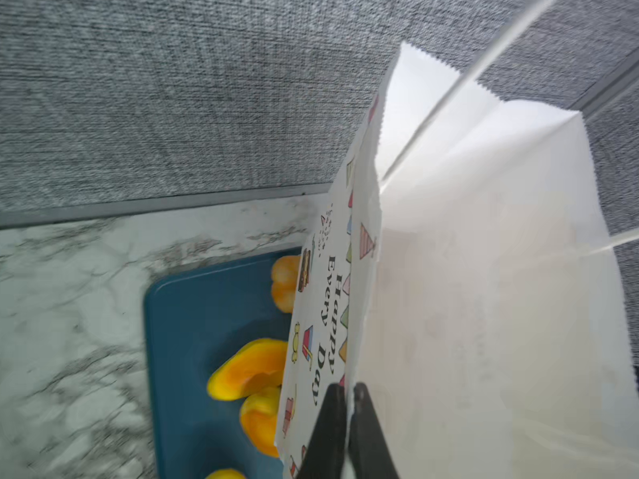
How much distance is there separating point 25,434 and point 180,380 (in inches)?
6.27

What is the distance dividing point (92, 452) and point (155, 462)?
0.230 ft

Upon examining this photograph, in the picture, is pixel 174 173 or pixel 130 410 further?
pixel 174 173

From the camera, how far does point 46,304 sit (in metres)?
0.378

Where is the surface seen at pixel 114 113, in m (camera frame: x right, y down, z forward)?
(-0.248, -0.144, 0.350)

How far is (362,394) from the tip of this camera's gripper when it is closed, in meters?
0.012

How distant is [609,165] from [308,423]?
2.378 ft

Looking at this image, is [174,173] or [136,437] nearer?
[136,437]

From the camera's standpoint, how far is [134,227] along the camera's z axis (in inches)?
17.01

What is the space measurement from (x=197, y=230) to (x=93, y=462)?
0.951 ft

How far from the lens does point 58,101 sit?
12.86 inches

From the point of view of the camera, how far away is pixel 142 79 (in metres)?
0.324

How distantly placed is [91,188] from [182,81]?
230 mm

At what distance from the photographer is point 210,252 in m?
0.439

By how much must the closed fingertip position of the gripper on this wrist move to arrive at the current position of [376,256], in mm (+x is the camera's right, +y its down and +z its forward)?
(11, -46, -7)

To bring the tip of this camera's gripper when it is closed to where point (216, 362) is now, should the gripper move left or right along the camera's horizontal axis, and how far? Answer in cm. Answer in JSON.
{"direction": "left", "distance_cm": 14.9}

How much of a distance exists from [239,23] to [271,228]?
266 mm

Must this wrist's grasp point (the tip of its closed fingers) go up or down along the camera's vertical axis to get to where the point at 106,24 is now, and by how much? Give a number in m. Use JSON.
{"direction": "up", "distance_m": 0.243}

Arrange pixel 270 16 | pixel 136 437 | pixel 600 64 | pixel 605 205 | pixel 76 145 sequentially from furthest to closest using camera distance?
pixel 605 205 > pixel 600 64 > pixel 76 145 > pixel 136 437 > pixel 270 16

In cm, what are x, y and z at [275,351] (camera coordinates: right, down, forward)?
(-5.7, 14.1, 36.3)

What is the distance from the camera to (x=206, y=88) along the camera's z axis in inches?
13.59

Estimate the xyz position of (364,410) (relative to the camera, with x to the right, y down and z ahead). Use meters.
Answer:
(0.013, 0.047, 0.077)

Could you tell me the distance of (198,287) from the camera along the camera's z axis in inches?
16.25

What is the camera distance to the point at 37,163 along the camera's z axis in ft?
1.266

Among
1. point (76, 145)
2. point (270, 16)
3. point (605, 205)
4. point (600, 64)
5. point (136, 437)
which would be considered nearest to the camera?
point (270, 16)

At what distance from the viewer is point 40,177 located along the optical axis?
0.402 meters

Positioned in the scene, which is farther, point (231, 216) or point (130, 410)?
point (231, 216)
